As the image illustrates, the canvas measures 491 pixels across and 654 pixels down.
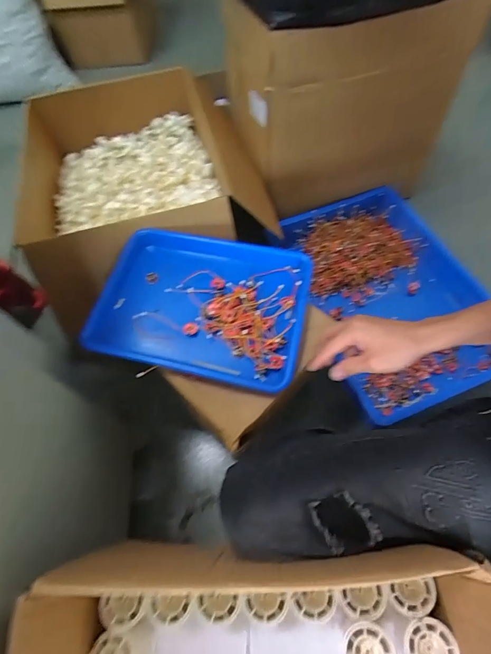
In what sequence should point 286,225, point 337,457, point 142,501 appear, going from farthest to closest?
point 286,225
point 142,501
point 337,457

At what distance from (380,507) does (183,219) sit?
1.829ft

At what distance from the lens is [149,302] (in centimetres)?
59.6

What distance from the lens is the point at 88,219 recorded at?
2.823 feet

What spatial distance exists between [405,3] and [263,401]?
78.5 centimetres

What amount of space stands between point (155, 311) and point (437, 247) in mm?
795

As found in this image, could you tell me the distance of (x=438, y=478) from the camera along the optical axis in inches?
15.26

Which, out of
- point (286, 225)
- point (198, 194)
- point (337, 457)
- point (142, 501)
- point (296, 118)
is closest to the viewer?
point (337, 457)

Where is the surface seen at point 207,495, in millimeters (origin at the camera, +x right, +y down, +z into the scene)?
(-82, 364, 751)

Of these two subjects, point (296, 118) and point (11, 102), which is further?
point (11, 102)

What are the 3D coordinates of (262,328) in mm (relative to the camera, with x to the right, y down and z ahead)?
(27, 2, 557)

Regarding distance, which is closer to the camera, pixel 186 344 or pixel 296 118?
pixel 186 344

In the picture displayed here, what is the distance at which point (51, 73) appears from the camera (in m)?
1.545

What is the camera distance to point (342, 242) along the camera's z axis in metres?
0.988

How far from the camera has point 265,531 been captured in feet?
1.235

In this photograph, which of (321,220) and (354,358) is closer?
(354,358)

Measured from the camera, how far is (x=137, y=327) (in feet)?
1.885

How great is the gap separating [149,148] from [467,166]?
4.166 feet

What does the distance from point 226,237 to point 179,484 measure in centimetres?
53.5

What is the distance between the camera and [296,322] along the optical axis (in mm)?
545

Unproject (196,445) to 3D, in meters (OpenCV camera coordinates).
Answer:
(-0.114, 0.276, 0.809)

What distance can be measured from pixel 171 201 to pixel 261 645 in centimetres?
90.3

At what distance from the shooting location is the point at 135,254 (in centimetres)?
63.4
